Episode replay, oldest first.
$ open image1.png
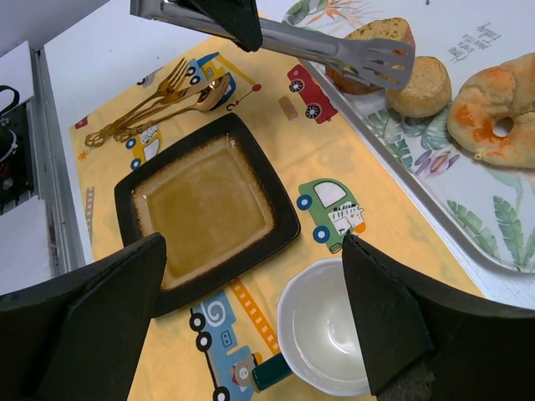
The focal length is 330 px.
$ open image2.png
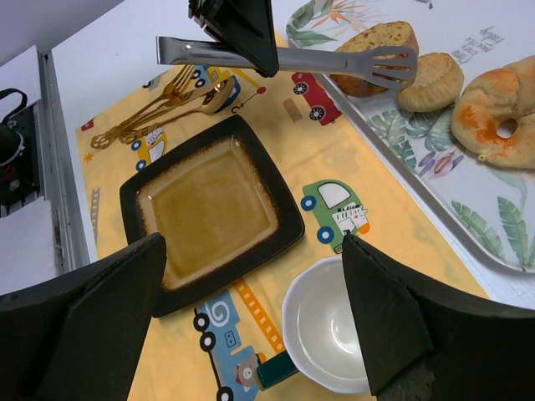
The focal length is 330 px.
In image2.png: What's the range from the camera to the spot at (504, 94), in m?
about 0.305 meters
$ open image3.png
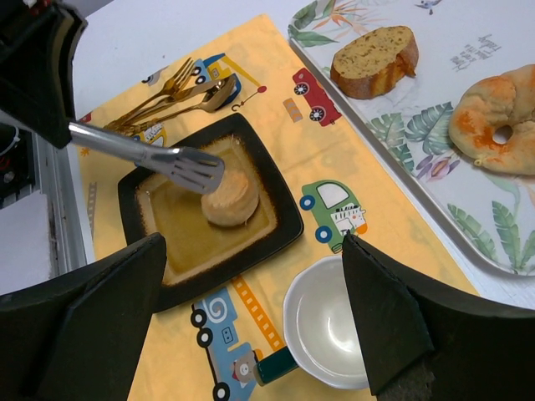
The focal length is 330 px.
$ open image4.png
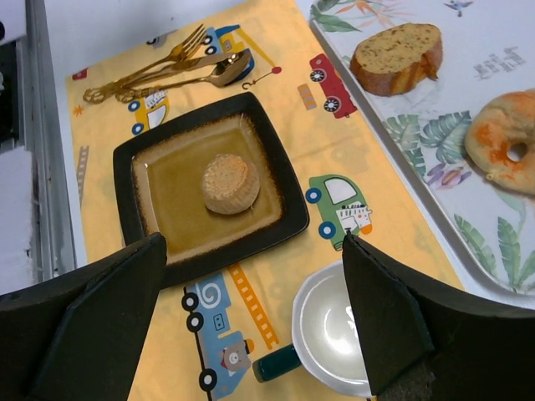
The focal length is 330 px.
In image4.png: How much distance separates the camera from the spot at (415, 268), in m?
about 0.319 meters
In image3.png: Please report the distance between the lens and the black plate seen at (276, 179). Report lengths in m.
about 0.369 meters
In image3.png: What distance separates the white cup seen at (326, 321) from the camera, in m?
about 0.246 meters
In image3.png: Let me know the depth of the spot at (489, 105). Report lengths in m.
about 0.318 meters
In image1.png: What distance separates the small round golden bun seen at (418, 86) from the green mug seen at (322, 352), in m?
about 0.272 meters
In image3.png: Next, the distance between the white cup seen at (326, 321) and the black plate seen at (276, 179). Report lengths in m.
about 0.173 meters
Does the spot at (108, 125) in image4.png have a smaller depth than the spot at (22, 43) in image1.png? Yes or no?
yes
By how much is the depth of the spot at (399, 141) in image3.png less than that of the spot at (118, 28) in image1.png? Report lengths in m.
0.253 meters
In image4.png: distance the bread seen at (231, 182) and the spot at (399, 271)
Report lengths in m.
about 0.255 meters
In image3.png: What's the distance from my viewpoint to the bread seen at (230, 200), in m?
about 0.353 meters
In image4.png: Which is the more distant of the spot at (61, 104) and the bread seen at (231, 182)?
the spot at (61, 104)
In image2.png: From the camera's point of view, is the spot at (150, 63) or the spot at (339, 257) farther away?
the spot at (150, 63)
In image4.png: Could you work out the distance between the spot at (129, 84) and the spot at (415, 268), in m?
about 0.447 meters
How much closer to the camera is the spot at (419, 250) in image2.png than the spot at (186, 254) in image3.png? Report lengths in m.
0.068 meters
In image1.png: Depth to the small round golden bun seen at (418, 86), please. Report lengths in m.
about 0.331 meters
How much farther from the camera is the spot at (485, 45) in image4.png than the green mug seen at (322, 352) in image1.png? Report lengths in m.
0.166 meters
